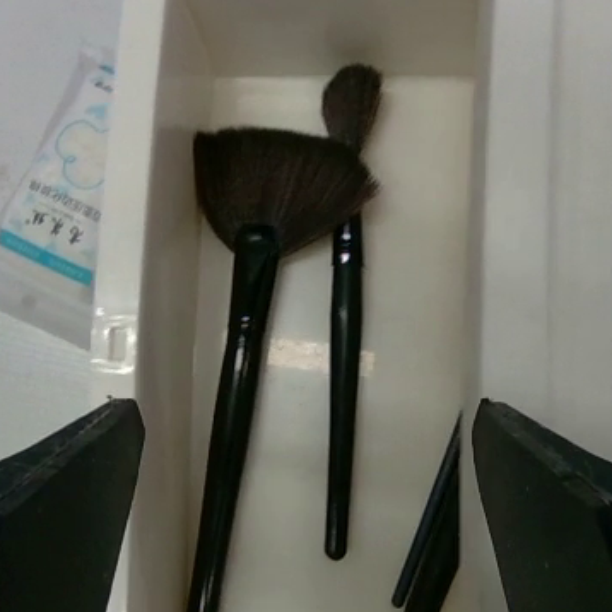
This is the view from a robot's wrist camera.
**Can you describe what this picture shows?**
Black-handled brushes with dark bristles lie in a white, open-topped container between two dark gripper fingers, with a white and blue packet outside the container on the left.

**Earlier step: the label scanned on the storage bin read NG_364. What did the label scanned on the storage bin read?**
NG_364

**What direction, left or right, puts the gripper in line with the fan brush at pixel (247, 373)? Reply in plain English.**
It's left for the fan brush at pixel (247, 373).

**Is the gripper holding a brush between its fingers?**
No, it isn't.

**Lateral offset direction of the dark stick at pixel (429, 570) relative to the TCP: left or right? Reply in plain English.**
The dark stick at pixel (429, 570)? right.

